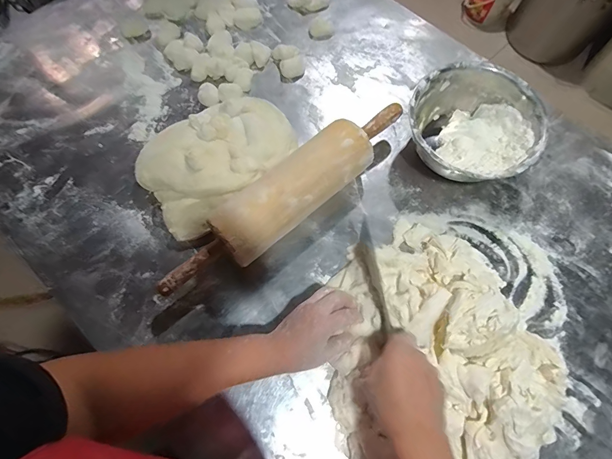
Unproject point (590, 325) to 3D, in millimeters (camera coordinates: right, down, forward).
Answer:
(382, 129, 471)

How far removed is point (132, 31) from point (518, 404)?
2.431 ft

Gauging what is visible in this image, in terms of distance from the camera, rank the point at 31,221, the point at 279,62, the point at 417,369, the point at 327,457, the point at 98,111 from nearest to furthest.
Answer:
the point at 417,369 → the point at 327,457 → the point at 31,221 → the point at 98,111 → the point at 279,62

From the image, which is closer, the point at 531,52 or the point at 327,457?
the point at 327,457

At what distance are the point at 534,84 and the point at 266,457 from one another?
1700mm

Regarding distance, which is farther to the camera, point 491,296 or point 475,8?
point 475,8

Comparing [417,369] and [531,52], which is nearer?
[417,369]

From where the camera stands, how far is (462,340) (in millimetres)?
402

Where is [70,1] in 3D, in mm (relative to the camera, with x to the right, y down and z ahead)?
(-376, -364, 546)

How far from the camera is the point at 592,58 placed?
4.349ft

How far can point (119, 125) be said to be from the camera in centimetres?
51.6

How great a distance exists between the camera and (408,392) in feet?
1.003

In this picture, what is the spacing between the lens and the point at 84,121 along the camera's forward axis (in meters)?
0.514

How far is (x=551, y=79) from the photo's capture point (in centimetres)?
142.5

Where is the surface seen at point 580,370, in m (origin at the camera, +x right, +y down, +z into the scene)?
(0.355, 0.183, 0.454)

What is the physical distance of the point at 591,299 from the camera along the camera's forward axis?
0.481 meters

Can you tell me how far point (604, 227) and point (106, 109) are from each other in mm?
761

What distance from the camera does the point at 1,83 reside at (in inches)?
19.03

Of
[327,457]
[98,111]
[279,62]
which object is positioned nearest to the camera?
[327,457]

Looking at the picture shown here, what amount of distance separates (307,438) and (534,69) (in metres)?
1.647

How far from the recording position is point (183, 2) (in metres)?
0.580

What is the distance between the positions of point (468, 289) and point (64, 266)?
1.670ft

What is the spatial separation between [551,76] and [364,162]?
1417 millimetres
